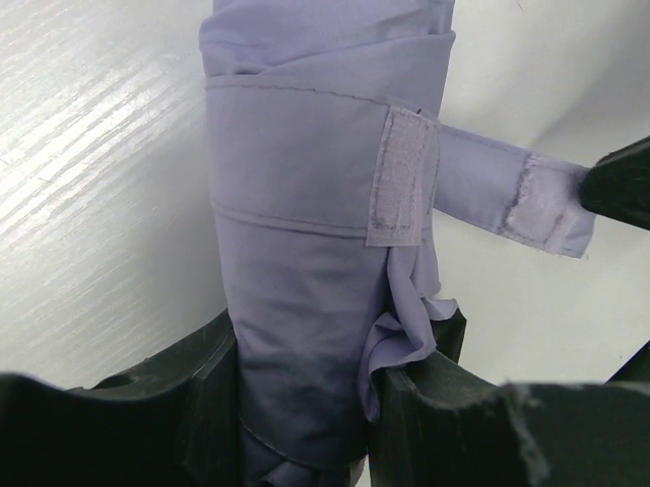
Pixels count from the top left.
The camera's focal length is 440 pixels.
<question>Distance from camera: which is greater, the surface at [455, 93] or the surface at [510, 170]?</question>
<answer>surface at [455, 93]</answer>
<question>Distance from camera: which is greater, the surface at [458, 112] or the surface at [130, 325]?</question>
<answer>surface at [458, 112]</answer>
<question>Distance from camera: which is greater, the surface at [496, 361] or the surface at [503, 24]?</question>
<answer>surface at [496, 361]</answer>
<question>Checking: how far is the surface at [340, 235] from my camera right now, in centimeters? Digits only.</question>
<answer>8.7</answer>
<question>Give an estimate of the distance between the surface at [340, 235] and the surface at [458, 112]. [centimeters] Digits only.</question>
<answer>10.4</answer>
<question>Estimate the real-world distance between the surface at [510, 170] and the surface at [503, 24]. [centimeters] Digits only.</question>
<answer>6.9</answer>
